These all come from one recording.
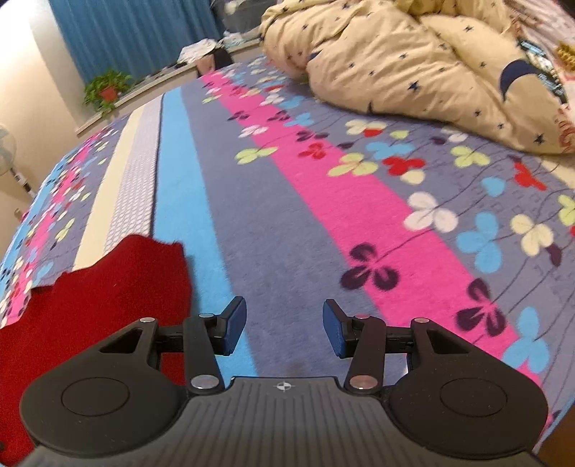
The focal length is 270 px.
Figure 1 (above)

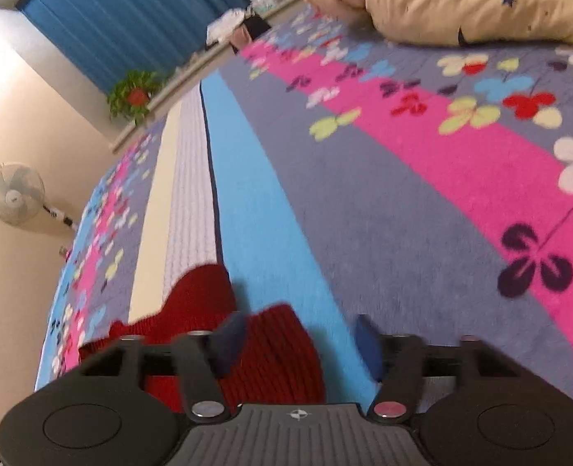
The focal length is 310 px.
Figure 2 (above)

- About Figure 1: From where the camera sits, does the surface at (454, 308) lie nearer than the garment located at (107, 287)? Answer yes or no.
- Yes
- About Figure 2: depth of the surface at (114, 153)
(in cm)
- Roughly 182.1cm
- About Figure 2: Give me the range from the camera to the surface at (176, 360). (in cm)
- Roughly 7.6cm
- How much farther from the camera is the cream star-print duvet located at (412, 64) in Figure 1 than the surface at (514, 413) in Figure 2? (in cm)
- 32.5cm
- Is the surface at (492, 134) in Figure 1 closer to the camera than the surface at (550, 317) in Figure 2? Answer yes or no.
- No
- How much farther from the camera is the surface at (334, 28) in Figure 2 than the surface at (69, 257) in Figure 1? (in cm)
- 31.1cm
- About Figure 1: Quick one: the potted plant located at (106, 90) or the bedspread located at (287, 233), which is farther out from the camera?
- The potted plant
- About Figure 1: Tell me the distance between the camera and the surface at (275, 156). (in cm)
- Roughly 45.9cm
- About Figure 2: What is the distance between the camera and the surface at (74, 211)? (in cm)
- Roughly 184.5cm
